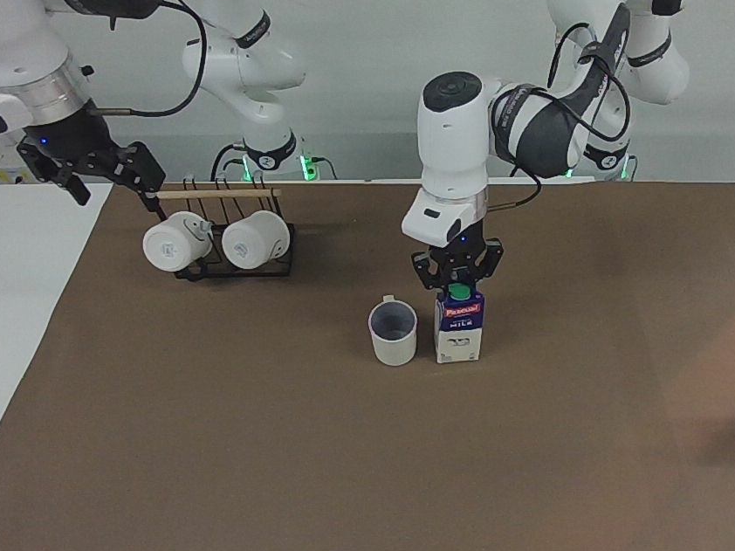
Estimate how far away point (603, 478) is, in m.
0.86
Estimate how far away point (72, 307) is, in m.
1.02
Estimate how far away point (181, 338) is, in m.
0.99
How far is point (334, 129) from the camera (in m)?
1.86
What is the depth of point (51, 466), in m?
0.85
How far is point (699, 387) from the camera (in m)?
0.96
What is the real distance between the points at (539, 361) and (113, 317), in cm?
80.6
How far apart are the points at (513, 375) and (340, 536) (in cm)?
38.8
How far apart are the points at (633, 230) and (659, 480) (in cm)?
53.9
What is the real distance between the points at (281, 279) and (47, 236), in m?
0.52
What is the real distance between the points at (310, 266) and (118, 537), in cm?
55.6
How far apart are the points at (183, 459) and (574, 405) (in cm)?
65.6
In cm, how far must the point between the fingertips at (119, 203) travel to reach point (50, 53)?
23.3
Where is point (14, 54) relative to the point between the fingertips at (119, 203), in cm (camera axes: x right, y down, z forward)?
4.1, -9.8, -22.4
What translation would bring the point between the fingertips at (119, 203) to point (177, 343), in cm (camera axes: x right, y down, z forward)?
-6.5, 21.5, 28.8
